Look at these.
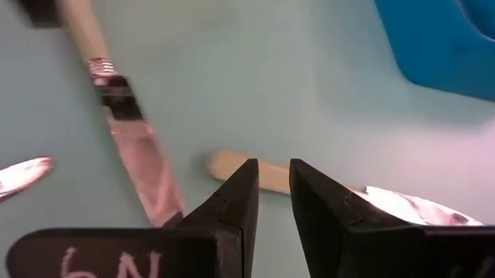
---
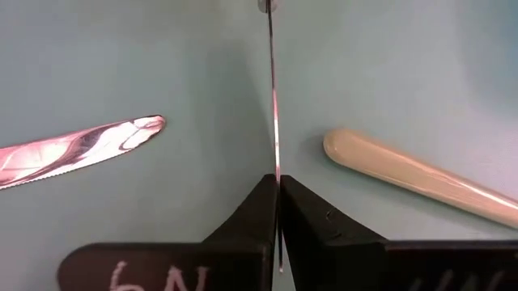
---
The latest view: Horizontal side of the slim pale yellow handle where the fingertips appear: left
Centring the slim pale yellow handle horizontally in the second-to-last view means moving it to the right.
